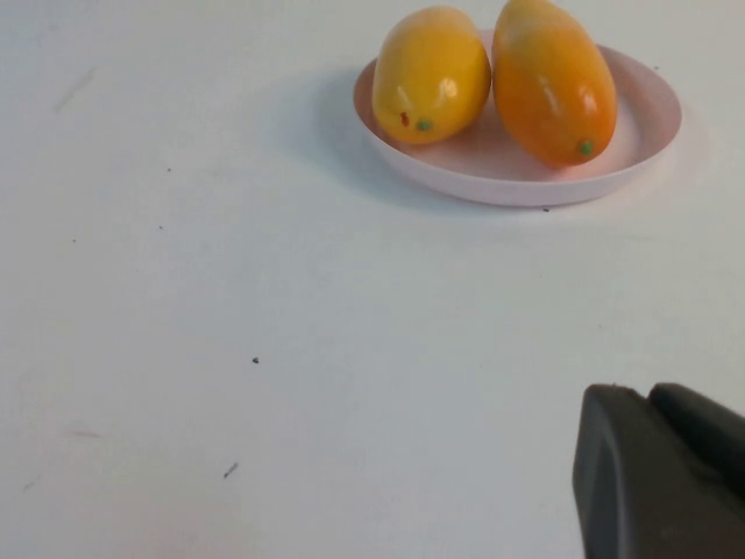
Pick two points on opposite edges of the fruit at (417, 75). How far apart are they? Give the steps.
True size ≈ 6.2 cm
Endpoints: (375, 75), (490, 75)
Size in the image = 490 − 375 = 115 px
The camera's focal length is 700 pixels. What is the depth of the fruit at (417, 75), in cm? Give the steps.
Distance from the camera = focal length × true size ÷ size in the image = 700 × 6.2 ÷ 115 = 37.7 cm
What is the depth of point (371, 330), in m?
0.30
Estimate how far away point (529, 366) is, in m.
0.28
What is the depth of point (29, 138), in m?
0.42
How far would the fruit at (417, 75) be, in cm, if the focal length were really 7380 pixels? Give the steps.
Distance from the camera = focal length × true size ÷ size in the image = 7380 × 6.2 ÷ 115 = 397.9 cm
